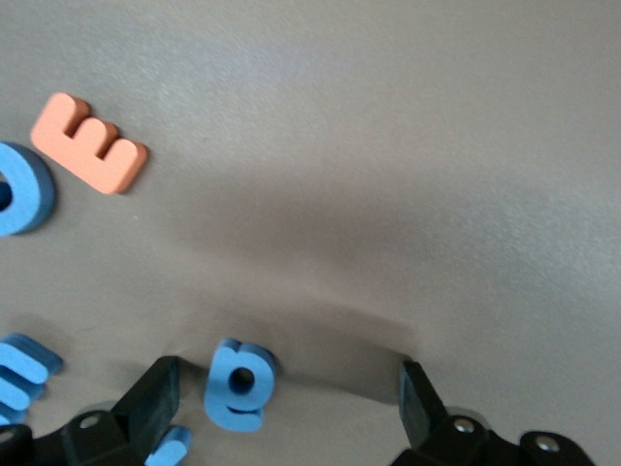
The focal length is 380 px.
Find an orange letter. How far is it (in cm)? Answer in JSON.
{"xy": [84, 146], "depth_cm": 12.2}
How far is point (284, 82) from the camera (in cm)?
12.4
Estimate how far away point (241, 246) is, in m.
0.135
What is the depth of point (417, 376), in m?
0.136
